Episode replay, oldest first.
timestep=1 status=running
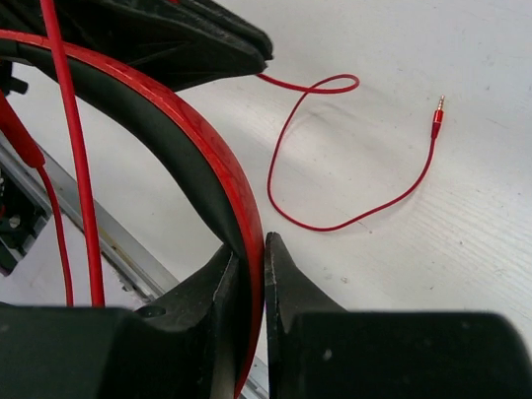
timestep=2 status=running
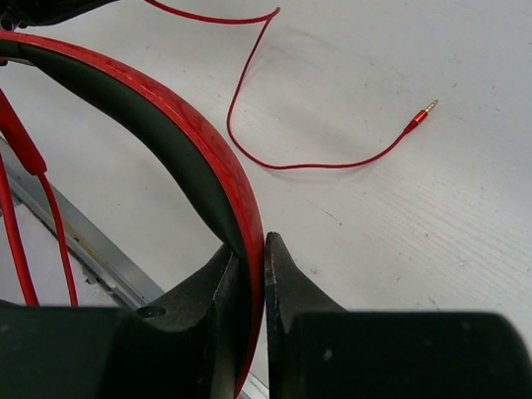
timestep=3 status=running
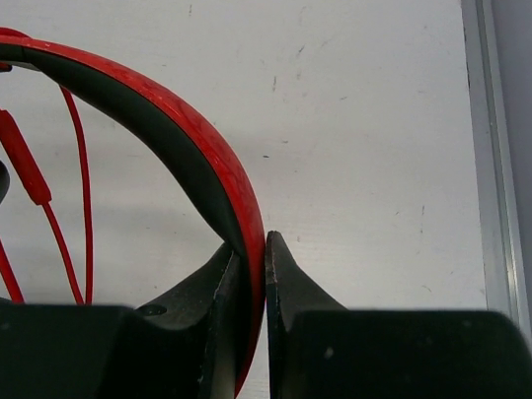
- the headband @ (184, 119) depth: 11.2 centimetres.
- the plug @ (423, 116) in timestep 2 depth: 33.9 centimetres.
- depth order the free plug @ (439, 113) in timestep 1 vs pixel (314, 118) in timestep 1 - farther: Pixel (314, 118) in timestep 1.
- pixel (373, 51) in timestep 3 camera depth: 36.3 centimetres.
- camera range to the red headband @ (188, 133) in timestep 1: 11.1 centimetres.
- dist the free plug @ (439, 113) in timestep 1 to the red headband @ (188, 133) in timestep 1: 29.0 centimetres.
